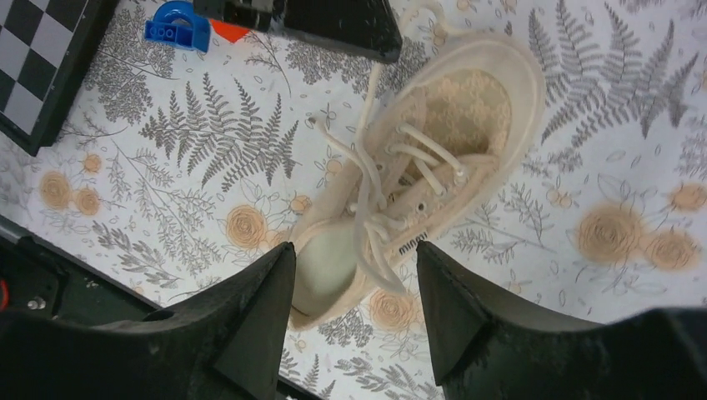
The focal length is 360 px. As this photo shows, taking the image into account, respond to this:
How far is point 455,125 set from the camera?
24.5 cm

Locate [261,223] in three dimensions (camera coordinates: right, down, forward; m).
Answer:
(-0.085, 0.017, 0.321)

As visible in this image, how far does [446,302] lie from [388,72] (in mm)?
225

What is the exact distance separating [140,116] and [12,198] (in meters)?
0.18

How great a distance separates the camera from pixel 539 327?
61 millimetres

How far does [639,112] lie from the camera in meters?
0.25

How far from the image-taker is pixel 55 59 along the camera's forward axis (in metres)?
0.32

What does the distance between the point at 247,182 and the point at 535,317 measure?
0.28 metres

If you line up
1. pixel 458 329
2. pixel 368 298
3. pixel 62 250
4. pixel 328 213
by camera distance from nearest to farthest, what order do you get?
pixel 458 329
pixel 328 213
pixel 368 298
pixel 62 250

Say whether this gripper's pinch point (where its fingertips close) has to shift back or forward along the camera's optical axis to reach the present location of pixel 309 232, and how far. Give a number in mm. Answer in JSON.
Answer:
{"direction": "forward", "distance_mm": 80}

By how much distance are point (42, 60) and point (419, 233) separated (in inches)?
14.66

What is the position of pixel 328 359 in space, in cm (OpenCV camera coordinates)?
(-2.5, 13.9, 32.1)

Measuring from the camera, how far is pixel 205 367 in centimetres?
6.5

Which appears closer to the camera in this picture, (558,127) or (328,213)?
(328,213)

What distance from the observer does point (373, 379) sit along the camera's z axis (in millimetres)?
314

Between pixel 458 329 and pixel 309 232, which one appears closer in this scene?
pixel 458 329

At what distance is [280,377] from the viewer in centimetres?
33.3

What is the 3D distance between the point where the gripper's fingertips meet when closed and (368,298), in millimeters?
170

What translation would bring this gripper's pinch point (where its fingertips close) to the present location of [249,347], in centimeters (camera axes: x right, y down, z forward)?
(-2.6, 1.7, -6.0)

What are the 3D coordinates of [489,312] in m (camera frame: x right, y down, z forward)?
(0.028, 0.023, 0.075)

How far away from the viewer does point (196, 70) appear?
318 mm

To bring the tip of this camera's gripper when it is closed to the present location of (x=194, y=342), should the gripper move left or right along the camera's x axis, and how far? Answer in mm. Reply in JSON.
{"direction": "left", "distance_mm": 26}

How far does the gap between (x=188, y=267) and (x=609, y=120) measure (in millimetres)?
372

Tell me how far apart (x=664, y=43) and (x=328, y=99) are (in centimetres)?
24.0

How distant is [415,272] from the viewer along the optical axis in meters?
0.30

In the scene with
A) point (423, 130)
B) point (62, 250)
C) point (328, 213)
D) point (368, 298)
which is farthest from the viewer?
point (62, 250)

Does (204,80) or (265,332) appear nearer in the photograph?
(265,332)
